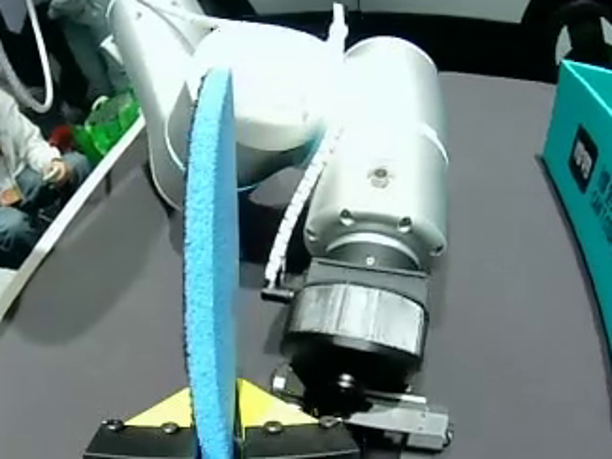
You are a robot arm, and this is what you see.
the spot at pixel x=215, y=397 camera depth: 8 cm
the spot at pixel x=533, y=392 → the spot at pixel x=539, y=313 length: 8 cm
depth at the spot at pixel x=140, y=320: 34 cm
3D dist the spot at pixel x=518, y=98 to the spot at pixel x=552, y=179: 24 cm
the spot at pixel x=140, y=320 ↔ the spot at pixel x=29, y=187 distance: 126 cm
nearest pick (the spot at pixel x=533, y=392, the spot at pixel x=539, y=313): the spot at pixel x=533, y=392
